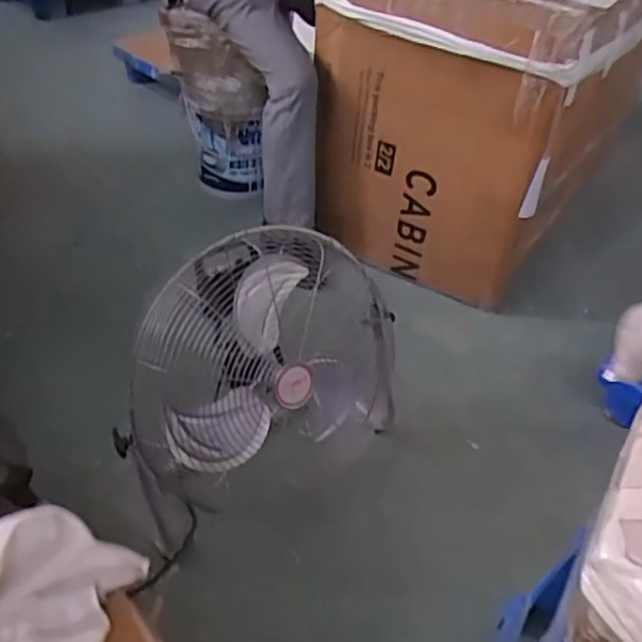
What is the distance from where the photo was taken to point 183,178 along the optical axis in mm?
2049

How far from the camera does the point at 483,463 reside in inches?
51.63

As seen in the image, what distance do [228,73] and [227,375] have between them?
3.033 ft

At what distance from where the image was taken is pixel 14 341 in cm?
177.7

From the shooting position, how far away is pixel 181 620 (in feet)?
3.47

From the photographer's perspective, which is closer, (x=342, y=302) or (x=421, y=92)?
(x=342, y=302)

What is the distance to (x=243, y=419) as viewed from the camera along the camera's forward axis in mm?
1069

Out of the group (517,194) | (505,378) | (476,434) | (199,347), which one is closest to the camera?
(199,347)

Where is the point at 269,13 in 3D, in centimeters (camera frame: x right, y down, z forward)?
(-11.0, -65.1, 142.7)

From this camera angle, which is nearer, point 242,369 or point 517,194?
point 242,369

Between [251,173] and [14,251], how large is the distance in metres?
0.66

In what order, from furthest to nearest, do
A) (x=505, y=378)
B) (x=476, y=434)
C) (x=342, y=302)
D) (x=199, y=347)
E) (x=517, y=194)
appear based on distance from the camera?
(x=505, y=378)
(x=517, y=194)
(x=476, y=434)
(x=342, y=302)
(x=199, y=347)

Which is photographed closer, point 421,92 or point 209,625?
point 209,625

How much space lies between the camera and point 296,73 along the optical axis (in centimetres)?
147.1

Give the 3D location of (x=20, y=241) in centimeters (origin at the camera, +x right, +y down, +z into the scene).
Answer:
(-77.1, -20.5, 173.2)

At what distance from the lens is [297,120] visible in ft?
5.05

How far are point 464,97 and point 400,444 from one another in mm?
722

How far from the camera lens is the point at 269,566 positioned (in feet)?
3.74

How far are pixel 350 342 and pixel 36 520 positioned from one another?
3.155 ft

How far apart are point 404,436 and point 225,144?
947 millimetres

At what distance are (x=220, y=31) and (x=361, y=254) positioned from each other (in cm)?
62.7

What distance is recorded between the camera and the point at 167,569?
1107 millimetres

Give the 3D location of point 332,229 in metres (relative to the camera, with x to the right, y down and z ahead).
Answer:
(0.029, -0.234, 1.725)
